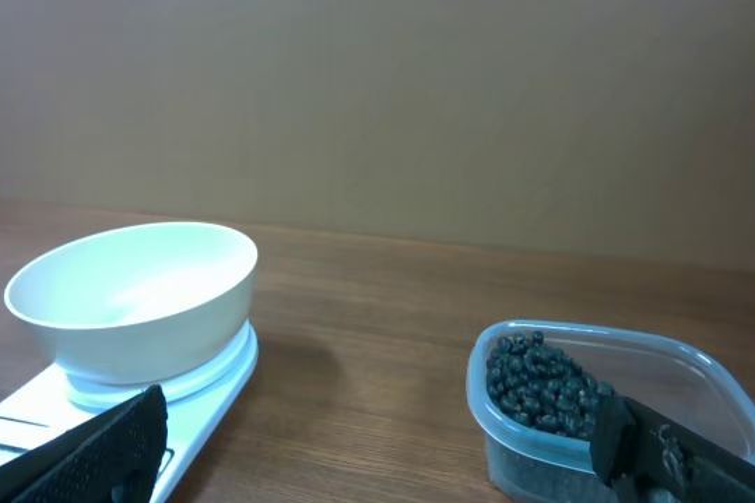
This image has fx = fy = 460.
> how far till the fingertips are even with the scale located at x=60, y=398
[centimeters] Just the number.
17
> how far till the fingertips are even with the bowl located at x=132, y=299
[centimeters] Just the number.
27
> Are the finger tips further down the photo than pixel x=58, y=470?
no
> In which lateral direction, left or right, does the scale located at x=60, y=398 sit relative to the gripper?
left
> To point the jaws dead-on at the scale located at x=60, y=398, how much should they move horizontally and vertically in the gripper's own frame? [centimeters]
23 left and 16 down
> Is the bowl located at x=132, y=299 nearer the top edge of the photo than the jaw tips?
yes
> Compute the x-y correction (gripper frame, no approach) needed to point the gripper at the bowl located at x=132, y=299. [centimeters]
22 left and 13 down
